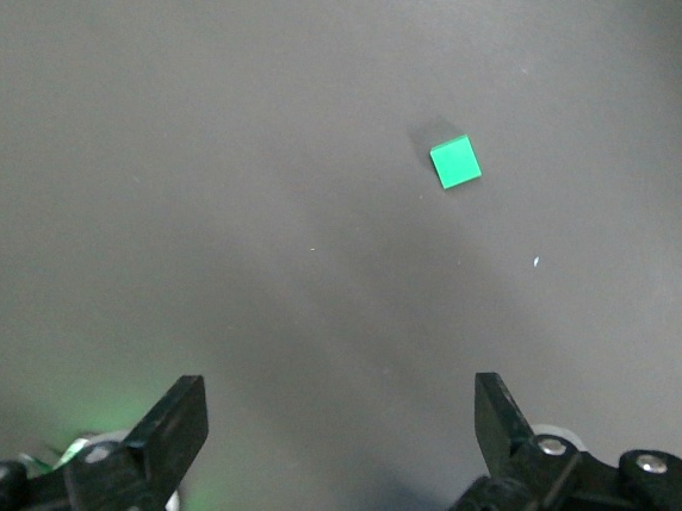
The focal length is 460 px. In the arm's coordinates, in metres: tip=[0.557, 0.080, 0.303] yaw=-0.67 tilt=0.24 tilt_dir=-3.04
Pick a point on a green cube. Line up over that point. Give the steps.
Green cube: pixel (453, 156)
Where the gripper would land: (413, 215)
Gap right in the picture ~ 0.037 m
Gap up in the picture ~ 0.061 m
Picture right, in the arm's axes = (cos(yaw), sin(yaw)) = (cos(-0.67), sin(-0.67)) = (0.784, -0.621)
Picture up, in the arm's axes = (-sin(yaw), cos(yaw)) = (0.621, 0.784)
Move = gap right * picture right + gap up * picture up = 0.037 * (0.784, -0.621) + 0.061 * (0.621, 0.784) = (0.067, 0.025) m
Goal = tip + move = (0.557, 0.080) + (0.067, 0.025) = (0.624, 0.105) m
Length of the move = sqrt(0.067**2 + 0.025**2) = 0.072 m
Already lined up (within 0.02 m)? 0.072 >= 0.02, so no
